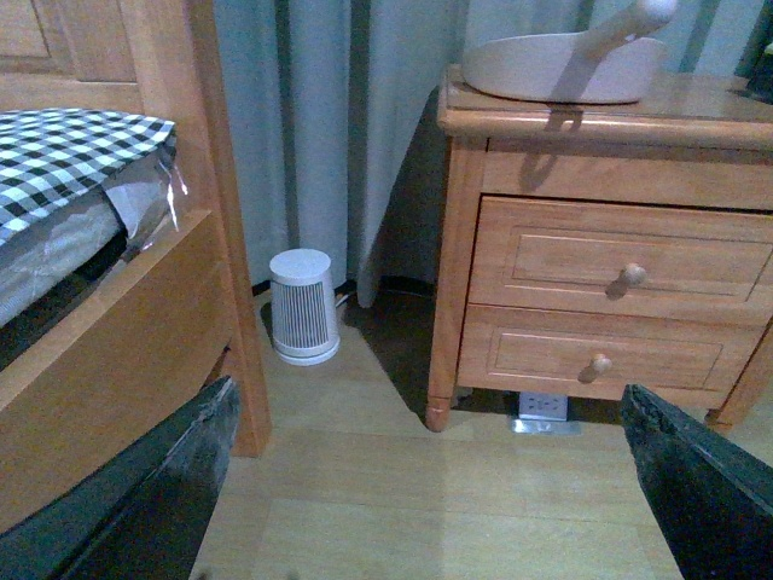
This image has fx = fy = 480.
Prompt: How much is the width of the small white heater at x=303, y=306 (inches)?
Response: 4.4 in

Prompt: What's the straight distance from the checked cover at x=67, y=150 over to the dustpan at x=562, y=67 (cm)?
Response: Around 46.5 cm, point to point.

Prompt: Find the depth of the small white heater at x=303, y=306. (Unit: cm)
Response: Maybe 84.6 cm.

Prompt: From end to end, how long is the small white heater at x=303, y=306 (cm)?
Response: 21.8 cm, roughly.

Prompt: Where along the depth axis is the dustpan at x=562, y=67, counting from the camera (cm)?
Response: It's about 50.3 cm away.

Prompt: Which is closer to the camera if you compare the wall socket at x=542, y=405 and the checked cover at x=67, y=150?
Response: The checked cover is in front.

